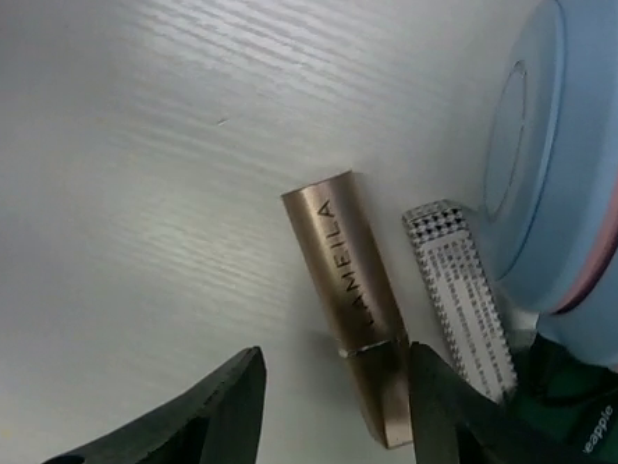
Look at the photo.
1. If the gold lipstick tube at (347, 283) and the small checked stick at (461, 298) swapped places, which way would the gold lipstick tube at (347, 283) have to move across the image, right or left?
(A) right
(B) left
(A) right
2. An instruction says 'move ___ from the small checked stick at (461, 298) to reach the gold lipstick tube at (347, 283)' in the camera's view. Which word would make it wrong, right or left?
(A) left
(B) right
(B) right
